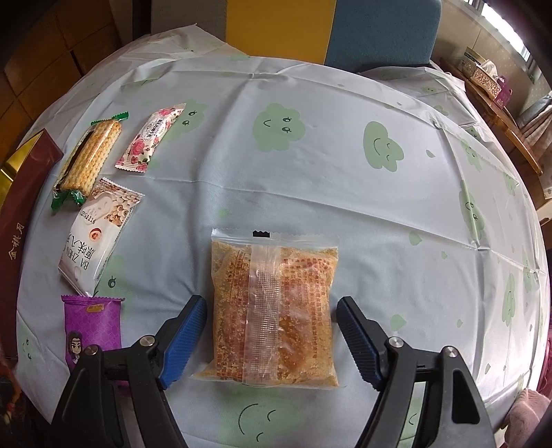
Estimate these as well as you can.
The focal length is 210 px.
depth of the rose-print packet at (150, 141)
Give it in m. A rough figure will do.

0.14

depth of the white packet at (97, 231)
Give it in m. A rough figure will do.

0.11

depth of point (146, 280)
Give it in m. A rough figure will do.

0.11

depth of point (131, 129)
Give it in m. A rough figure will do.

0.16

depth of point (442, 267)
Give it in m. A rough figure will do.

0.13

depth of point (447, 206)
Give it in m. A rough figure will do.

0.15

